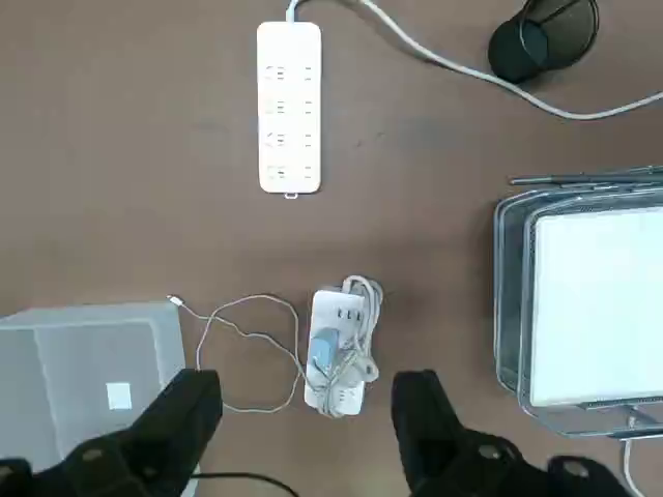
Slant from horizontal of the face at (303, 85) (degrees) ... 1
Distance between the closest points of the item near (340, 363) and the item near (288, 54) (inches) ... 5.0
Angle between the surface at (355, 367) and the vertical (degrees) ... 80
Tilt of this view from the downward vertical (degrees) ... 11
